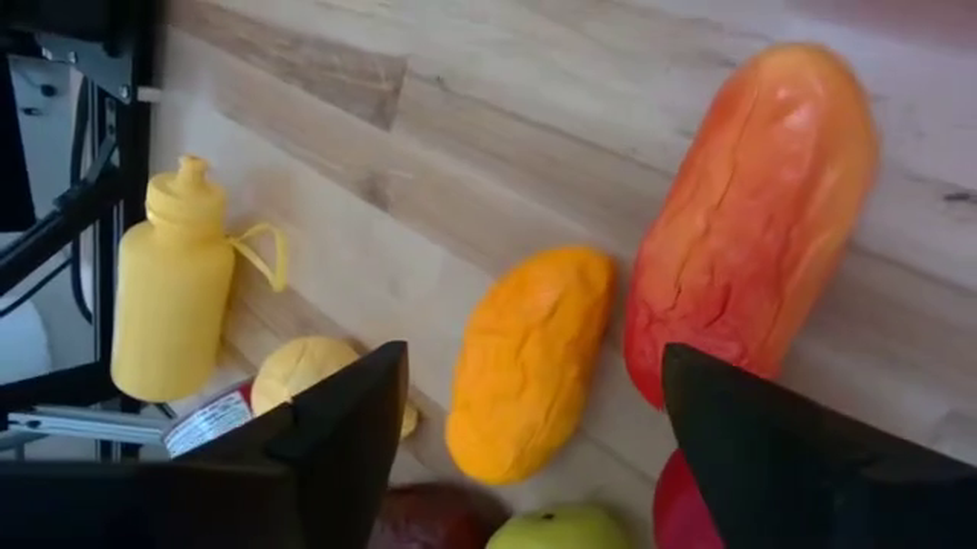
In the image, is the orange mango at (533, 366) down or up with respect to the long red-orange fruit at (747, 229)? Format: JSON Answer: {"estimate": "down"}
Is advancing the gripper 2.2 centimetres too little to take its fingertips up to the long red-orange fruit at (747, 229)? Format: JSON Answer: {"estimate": true}
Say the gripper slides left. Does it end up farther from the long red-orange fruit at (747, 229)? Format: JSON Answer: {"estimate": true}
